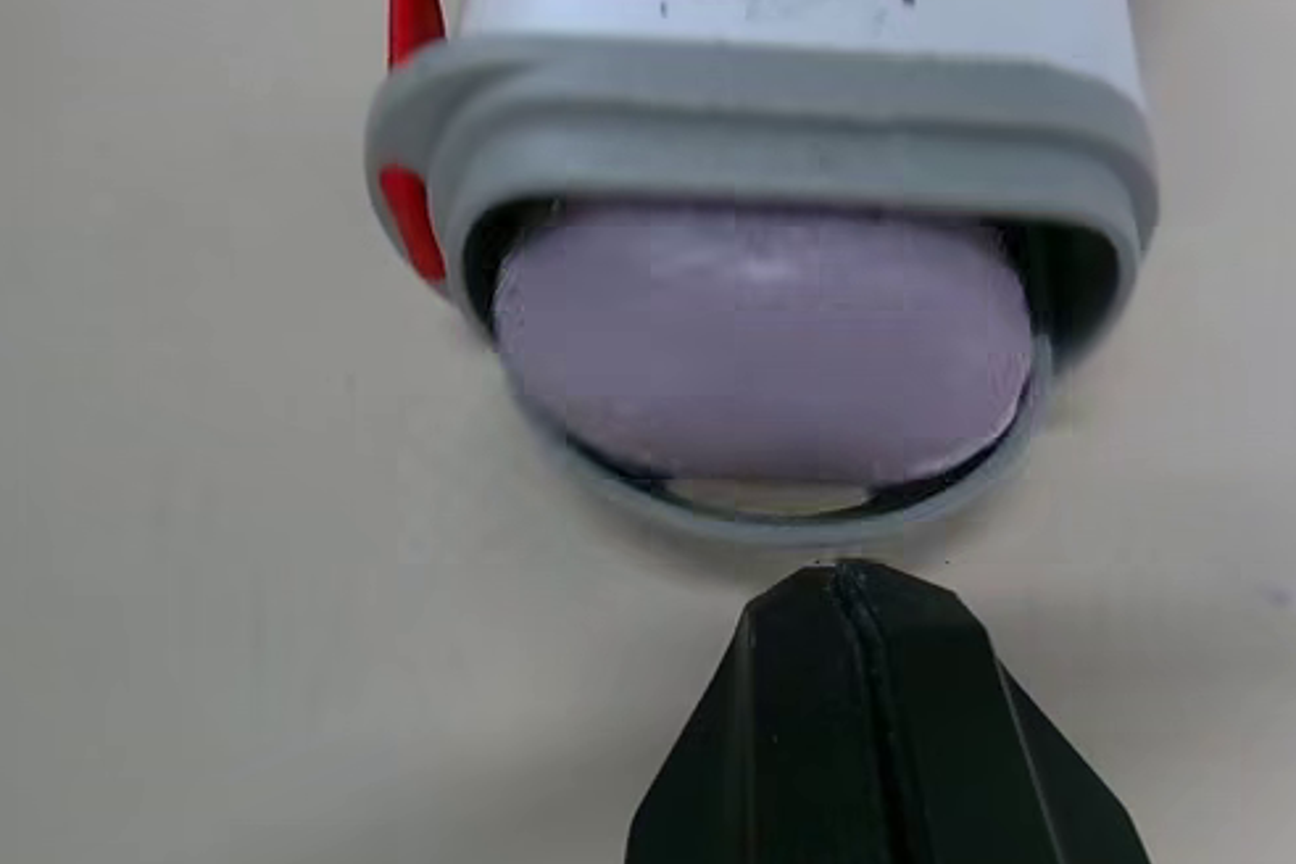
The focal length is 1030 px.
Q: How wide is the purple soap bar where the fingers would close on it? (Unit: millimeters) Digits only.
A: 24
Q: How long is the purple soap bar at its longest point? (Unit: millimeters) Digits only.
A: 47
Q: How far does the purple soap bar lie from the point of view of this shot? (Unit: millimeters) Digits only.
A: 85
